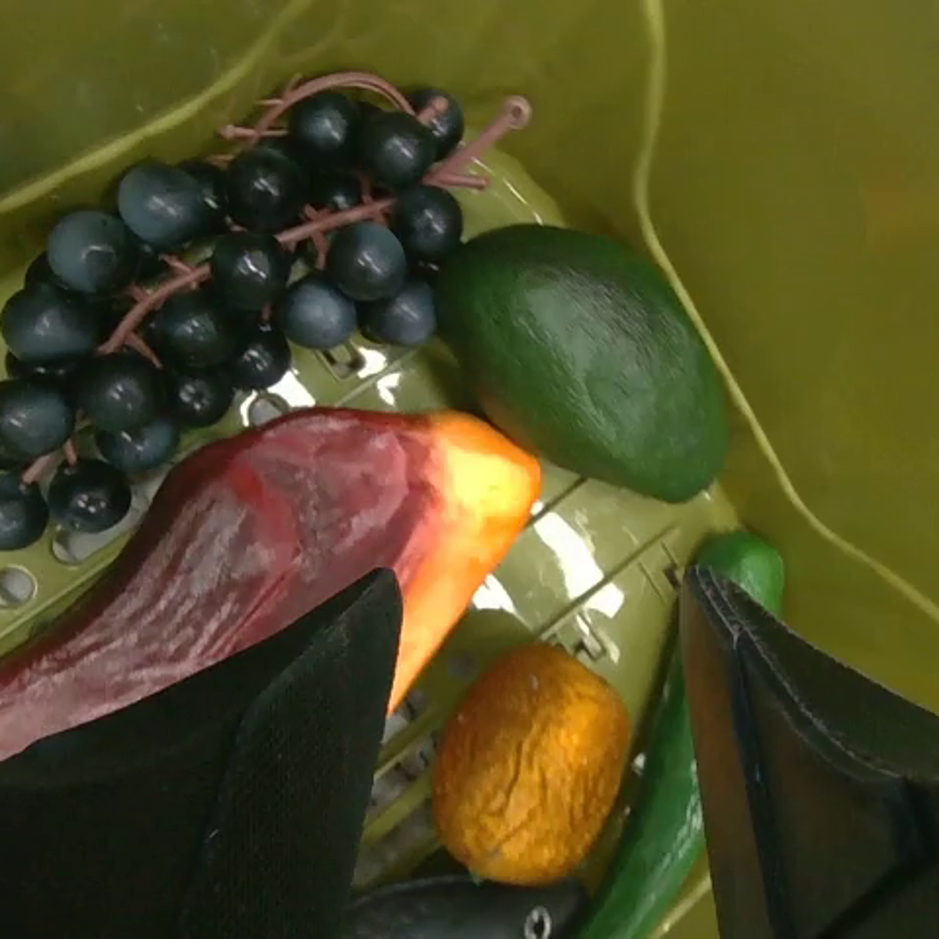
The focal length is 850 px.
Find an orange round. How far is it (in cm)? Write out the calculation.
Pixel: (535, 738)
Edge pixels: (475, 874), (580, 664)
Size in the image = sqrt((580 - 475)^2 + (874 - 664)^2) = 235 px
Physical size: about 6.4 cm
Distance from the camera = focal length * physical size / size in the image = 850 * 6.4 / 235 = 23.1 cm
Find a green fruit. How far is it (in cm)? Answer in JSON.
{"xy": [576, 341], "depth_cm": 20.2}
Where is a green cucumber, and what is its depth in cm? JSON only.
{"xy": [662, 840], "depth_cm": 25.9}
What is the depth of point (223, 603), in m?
0.208
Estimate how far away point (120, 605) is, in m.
0.199
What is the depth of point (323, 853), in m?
0.103
